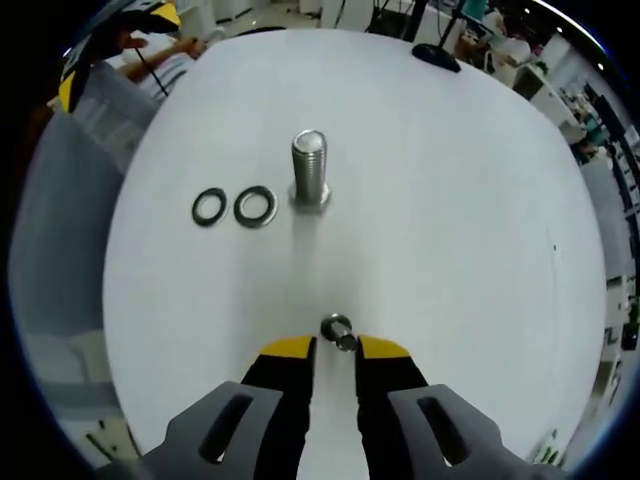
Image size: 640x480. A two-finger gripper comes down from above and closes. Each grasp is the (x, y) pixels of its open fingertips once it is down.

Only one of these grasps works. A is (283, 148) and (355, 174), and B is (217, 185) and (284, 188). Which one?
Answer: A

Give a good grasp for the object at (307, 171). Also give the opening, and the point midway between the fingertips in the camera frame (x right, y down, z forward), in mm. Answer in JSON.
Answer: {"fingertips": [[259, 178], [359, 177]], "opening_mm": 62, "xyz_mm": [-12, -42, 125]}

